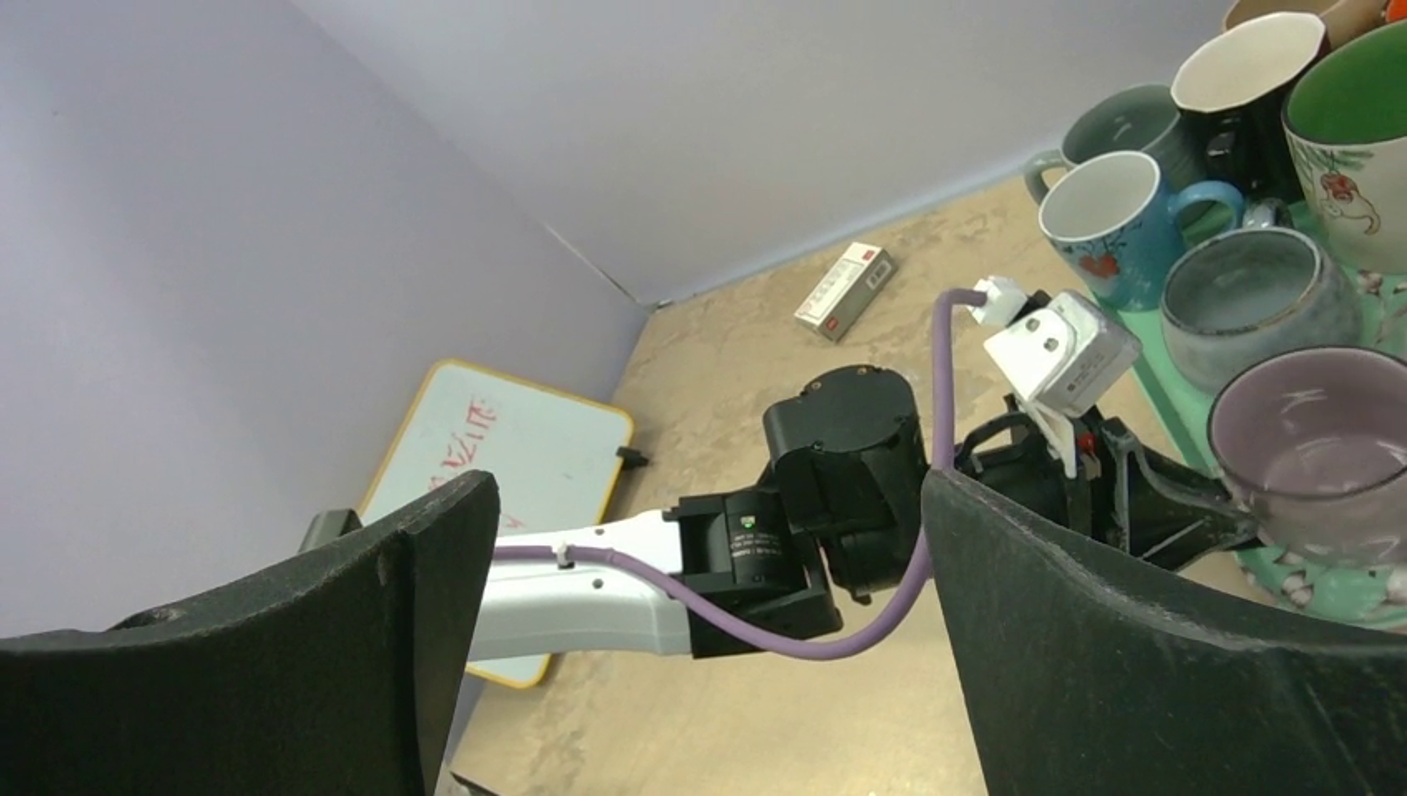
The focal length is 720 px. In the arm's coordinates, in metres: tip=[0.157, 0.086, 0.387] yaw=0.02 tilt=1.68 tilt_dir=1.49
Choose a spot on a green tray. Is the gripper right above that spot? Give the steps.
Green tray: pixel (1331, 592)
Where the gripper would land: below the image
Error right in the image ≈ 0.107 m
Error up in the image ≈ 0.110 m
Image right, in the arm's axes = (cos(yaw), sin(yaw)) = (cos(0.02), sin(0.02)) = (1.000, 0.020)
Image up, in the arm's axes = (-sin(yaw), cos(yaw)) = (-0.020, 1.000)
Move = error right × image right + error up × image up = 0.107 × (1.000, 0.020) + 0.110 × (-0.020, 1.000) = (0.105, 0.112) m
Target = tip + move = (0.157, 0.086) + (0.105, 0.112) = (0.262, 0.198) m
Length of the move = √(0.105² + 0.112²) = 0.154 m
Lined up (within 0.02 m)? 0.154 ≥ 0.02, so no
